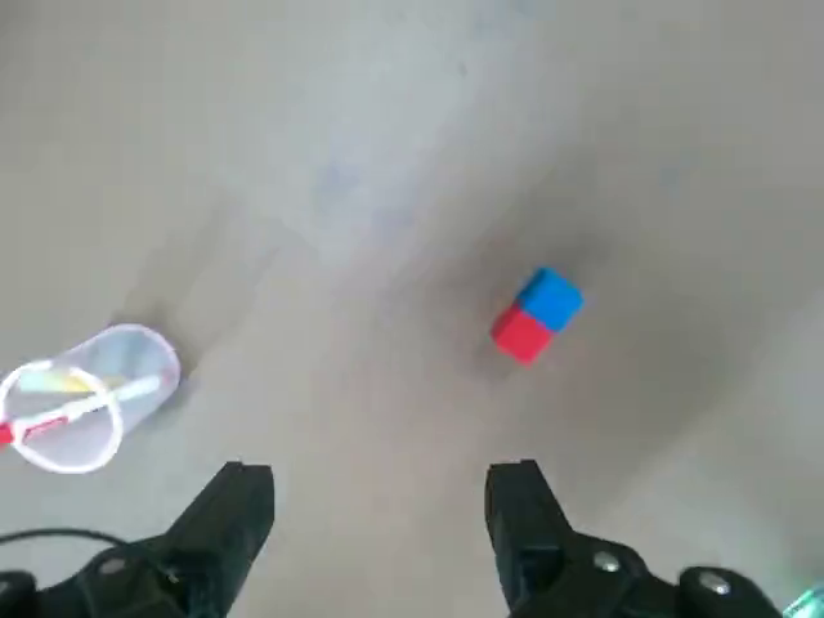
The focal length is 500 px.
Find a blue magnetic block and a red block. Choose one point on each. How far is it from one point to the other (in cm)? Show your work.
Blue magnetic block: at (550, 299), depth ≈ 38.9 cm
Red block: at (519, 334), depth ≈ 40.0 cm
Gap across the image ≈ 3.5 cm
Depth gap = 40.0 − 38.9 = 1.1 cm
Straight-line distance = √(gap across the image² + depth gap²) = √(3.5² + 1.1²) = 3.7 cm
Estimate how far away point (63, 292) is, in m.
0.436
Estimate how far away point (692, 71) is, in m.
0.373
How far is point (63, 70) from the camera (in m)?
0.384
